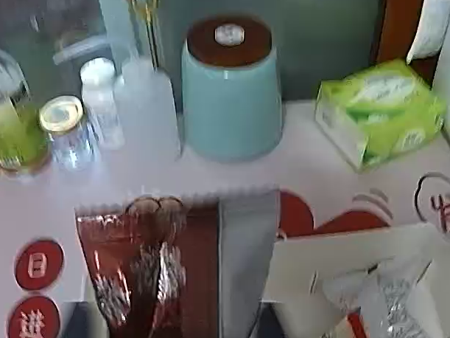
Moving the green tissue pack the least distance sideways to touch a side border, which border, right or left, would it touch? Right
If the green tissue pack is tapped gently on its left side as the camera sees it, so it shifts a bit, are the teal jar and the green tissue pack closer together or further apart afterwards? Further apart
